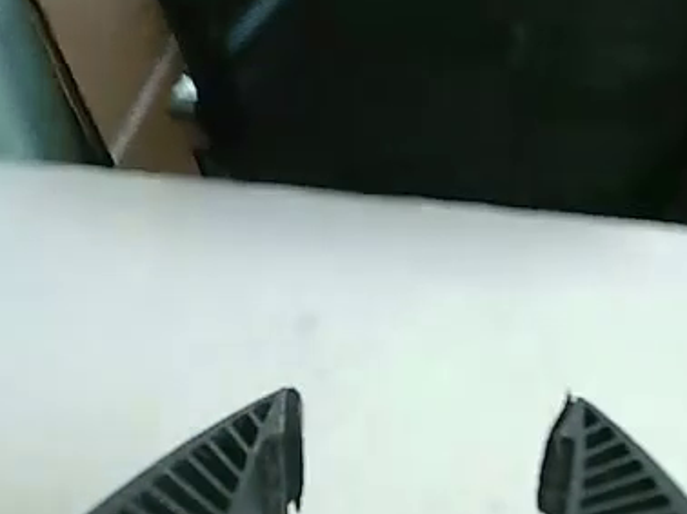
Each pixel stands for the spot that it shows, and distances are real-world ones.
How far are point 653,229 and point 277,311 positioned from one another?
0.694 feet

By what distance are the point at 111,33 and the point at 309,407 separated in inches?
43.55

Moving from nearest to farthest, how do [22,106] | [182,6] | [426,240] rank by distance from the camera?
[426,240] < [182,6] < [22,106]

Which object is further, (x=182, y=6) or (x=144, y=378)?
(x=182, y=6)

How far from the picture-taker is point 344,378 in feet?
1.283

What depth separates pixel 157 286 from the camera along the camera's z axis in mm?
442

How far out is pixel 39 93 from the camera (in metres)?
1.274

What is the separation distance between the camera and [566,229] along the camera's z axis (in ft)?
1.492

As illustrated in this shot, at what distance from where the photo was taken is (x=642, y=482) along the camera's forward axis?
0.367ft

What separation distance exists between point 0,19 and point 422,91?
811 millimetres

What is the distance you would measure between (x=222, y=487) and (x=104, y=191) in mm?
423

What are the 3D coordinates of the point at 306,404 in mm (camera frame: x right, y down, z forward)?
(-17, 69, 382)

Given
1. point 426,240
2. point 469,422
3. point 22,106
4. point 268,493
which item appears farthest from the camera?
point 22,106

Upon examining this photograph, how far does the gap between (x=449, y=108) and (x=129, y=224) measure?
0.819 feet

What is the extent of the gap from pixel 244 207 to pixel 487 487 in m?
0.221

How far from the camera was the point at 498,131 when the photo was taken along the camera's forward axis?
0.608 m

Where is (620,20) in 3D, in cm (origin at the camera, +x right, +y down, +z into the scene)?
(16.8, -14.3, 50.1)

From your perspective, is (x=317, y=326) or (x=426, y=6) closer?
(x=317, y=326)

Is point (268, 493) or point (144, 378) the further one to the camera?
point (144, 378)

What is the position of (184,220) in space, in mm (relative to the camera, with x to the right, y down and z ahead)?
(-92, -21, 478)

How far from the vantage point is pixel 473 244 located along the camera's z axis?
45.1 centimetres

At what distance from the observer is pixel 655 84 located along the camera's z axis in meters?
0.552

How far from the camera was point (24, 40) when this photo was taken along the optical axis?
1.182 metres
